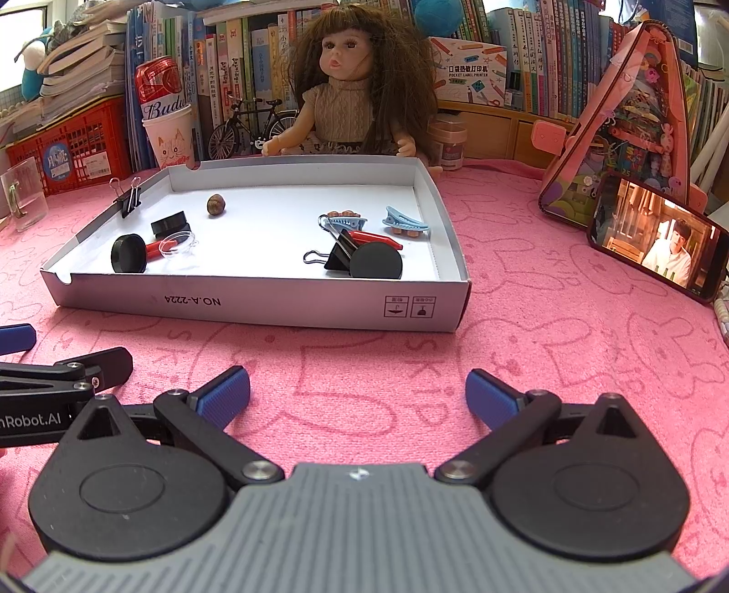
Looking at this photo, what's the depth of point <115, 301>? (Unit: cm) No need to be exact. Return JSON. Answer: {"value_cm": 18}
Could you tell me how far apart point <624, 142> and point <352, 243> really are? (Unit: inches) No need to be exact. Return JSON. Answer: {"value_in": 12}
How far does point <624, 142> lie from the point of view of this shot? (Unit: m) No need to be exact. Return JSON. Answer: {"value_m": 0.24}
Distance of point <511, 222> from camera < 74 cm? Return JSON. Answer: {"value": true}
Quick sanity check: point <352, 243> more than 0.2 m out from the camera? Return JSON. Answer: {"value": true}
